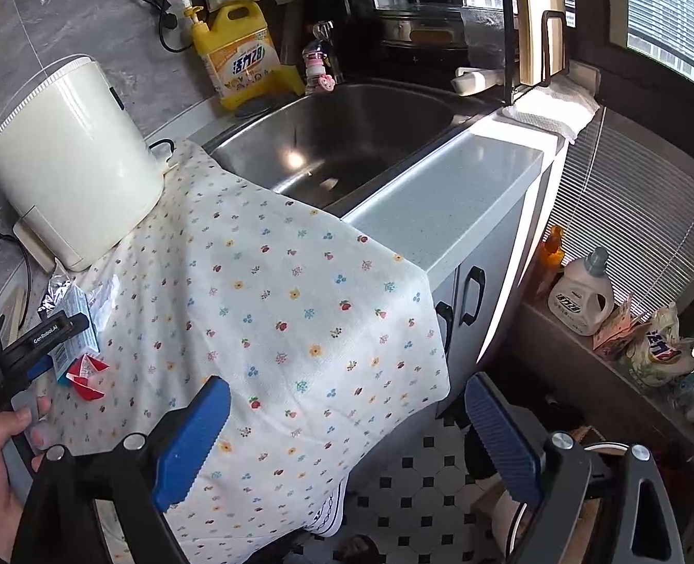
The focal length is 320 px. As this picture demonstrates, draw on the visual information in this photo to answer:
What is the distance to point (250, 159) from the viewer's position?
0.516 metres

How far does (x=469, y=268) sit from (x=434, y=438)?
834 mm

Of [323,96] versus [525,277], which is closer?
[323,96]

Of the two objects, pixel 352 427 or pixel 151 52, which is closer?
pixel 352 427

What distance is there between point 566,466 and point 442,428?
3.428ft

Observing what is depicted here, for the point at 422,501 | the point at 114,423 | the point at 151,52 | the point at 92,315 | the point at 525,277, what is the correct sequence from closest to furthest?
the point at 114,423 < the point at 92,315 < the point at 151,52 < the point at 525,277 < the point at 422,501

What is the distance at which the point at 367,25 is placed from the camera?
1.339ft

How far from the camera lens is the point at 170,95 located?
47.7cm

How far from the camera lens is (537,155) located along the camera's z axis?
278 mm

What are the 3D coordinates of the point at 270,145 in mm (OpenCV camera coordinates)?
(-138, -248, 526)

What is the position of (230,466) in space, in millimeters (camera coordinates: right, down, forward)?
(-77, 122, 175)

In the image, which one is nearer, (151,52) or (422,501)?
(151,52)

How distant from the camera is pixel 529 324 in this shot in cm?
78.2

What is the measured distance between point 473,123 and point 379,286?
251 millimetres

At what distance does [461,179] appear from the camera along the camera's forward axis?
27.6cm

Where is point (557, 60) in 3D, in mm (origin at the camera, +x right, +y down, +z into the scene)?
(315, -334, 308)

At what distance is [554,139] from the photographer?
0.955 feet

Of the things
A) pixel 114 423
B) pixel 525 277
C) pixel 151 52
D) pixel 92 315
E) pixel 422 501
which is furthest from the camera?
pixel 422 501

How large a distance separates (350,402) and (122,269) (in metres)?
0.313

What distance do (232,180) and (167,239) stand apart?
4.17 inches

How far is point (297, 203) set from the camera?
28.3 cm

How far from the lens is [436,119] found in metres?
0.411

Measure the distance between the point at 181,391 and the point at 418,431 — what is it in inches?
31.10
